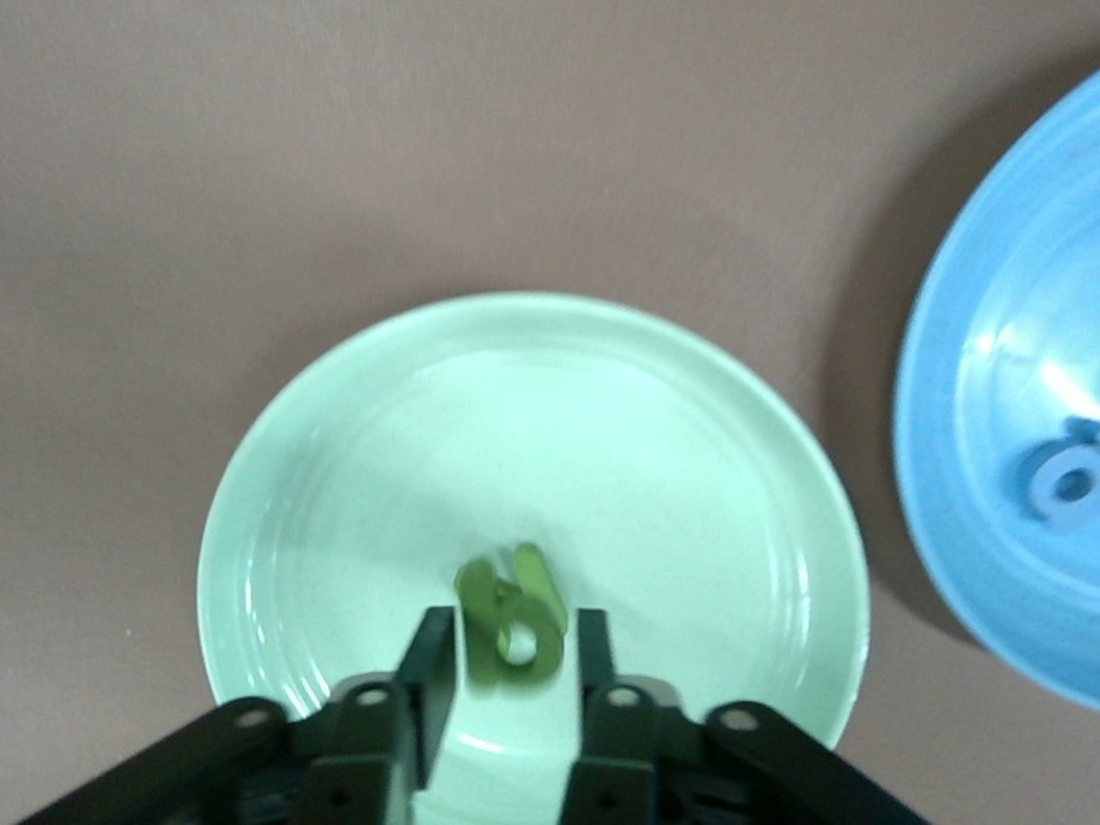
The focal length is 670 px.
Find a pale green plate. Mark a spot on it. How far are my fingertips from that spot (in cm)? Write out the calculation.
Where the fingertips would meet: pixel (513, 671), depth ≈ 16.4 cm
Pale green plate: pixel (478, 425), depth ≈ 20.6 cm
Forward = object depth - fingertip depth = 20.6 - 16.4 = 4.2 cm
Right of the fingertips ≈ -1.3 cm
Down from the fingertips ≈ -6.1 cm
Straight-line distance = sqrt(forward^2 + right^2 + down^2) = sqrt(4.2^2 + (-1.3)^2 + (-6.1)^2) = 7.5 cm
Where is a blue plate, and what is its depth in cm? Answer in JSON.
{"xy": [999, 377], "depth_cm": 19.8}
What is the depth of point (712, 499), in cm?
20.7
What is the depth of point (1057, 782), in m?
0.229
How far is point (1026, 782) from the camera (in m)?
0.230
